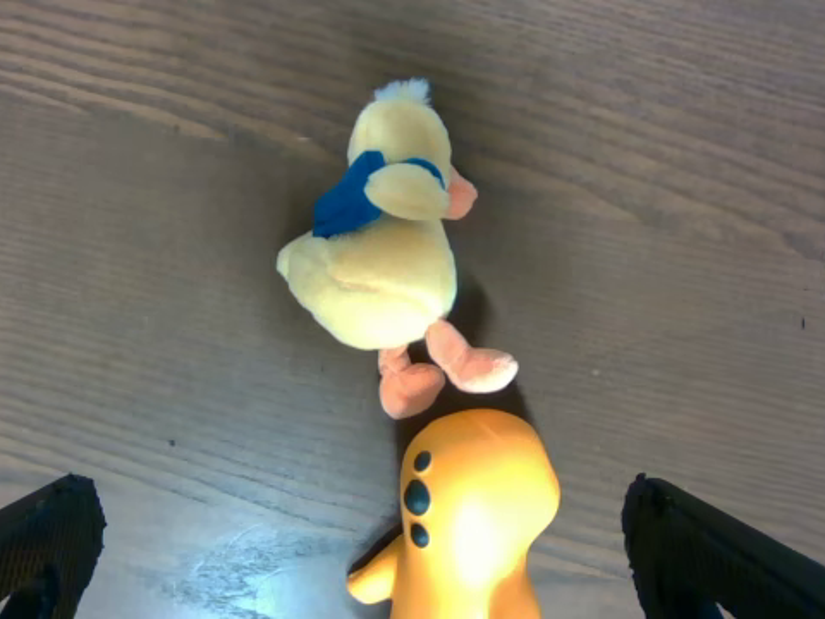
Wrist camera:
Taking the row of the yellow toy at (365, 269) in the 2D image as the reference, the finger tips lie below it.
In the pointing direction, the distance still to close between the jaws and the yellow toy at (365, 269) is 135 mm.
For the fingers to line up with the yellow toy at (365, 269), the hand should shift 4 mm right.
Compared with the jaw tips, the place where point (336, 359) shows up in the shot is higher.
